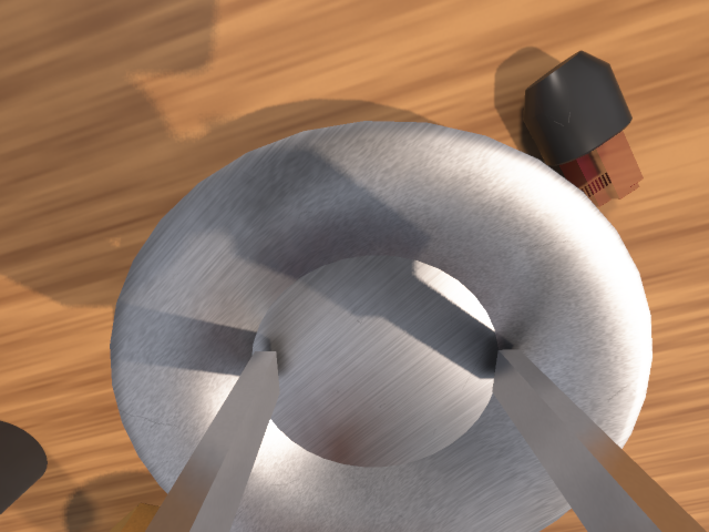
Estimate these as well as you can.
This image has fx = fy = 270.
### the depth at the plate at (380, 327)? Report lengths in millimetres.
87 mm from the camera.

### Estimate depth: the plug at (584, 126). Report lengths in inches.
2.5 in or so.

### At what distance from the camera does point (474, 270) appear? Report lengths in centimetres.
It's 7.9 cm away.

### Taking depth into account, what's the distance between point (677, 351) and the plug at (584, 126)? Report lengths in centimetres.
I get 9.0 cm.

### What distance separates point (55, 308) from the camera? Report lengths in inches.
The depth is 3.6 in.

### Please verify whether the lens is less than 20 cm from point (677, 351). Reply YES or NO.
YES

